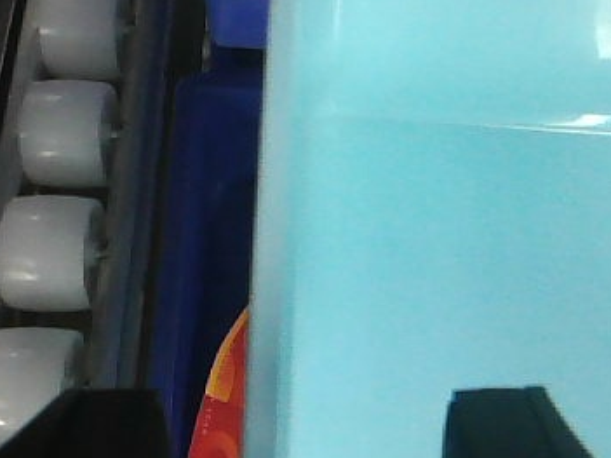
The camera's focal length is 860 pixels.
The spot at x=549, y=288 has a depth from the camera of 22.1cm.
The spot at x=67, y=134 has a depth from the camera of 25.8cm.
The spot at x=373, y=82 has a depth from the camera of 23.3cm.
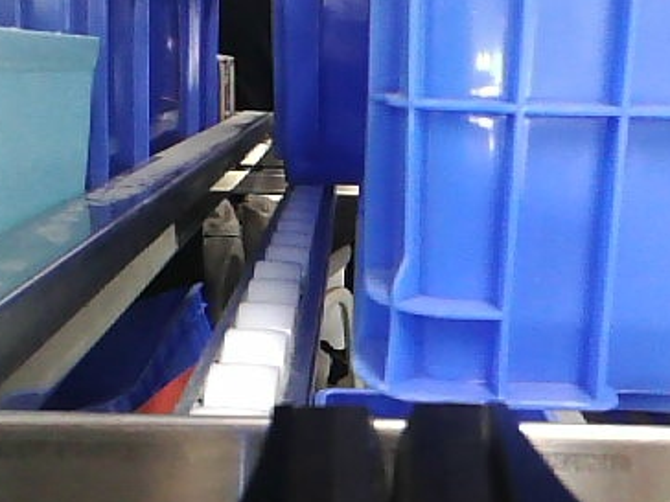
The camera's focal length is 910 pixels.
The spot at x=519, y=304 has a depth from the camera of 25.8cm.
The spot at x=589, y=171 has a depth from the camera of 24.0cm.
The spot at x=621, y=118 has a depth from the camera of 23.2cm.
